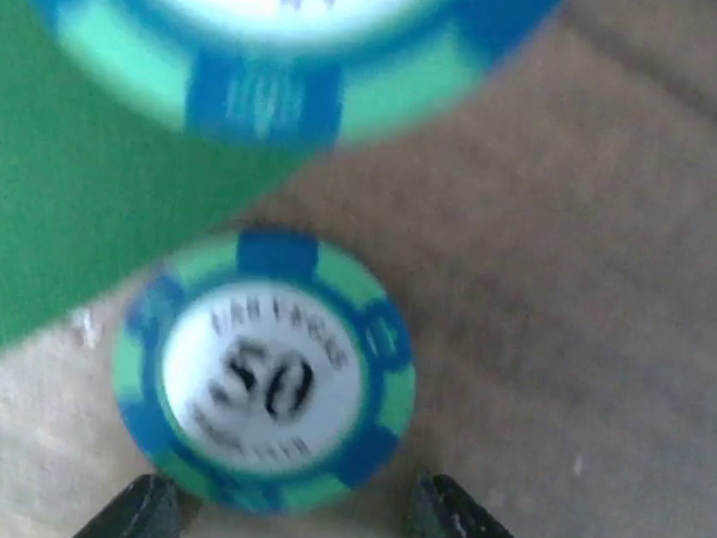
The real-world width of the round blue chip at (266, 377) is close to 0.040 m.
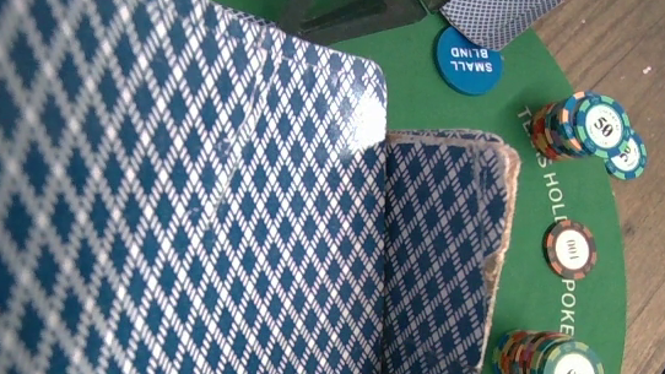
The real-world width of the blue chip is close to 0.047 m.
